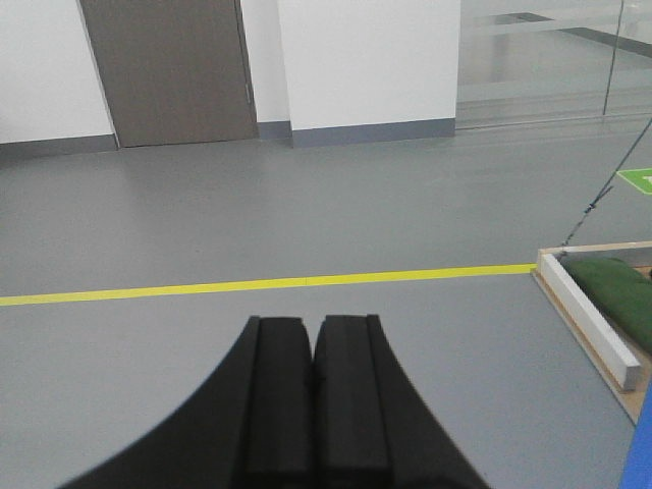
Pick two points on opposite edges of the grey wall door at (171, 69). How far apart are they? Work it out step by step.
True size: about 89.6 cm
Edge pixels: (100, 74), (248, 64)
Apparent size = sqrt((248 - 100)^2 + (74 - 64)^2) = 148 px
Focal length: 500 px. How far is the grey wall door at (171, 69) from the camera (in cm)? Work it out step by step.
Distance = focal length * true size / apparent size = 500 * 89.6 / 148 = 302.7 cm
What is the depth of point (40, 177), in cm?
289.2
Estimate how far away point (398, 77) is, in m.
2.770
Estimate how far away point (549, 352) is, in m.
1.320
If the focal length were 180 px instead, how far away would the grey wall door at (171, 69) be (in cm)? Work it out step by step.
Distance = focal length * true size / apparent size = 180 * 89.6 / 148 = 109.0 cm
